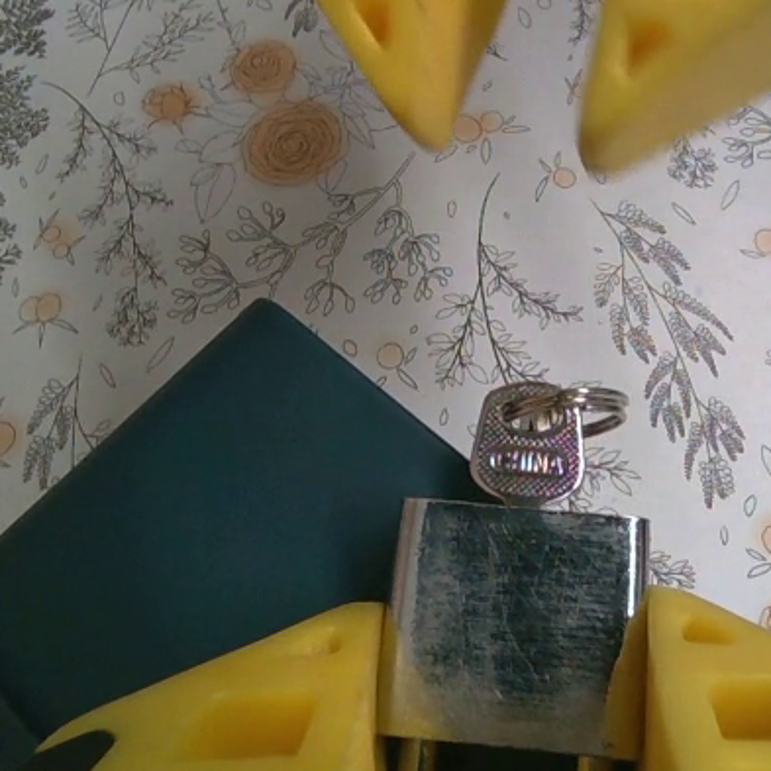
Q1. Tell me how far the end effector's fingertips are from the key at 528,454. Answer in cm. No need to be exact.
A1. 2

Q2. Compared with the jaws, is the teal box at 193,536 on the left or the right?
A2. left

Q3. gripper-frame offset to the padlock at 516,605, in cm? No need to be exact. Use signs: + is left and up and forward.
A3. 0, 1, -1

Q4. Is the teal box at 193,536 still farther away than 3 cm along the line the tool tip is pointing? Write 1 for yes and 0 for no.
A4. 0

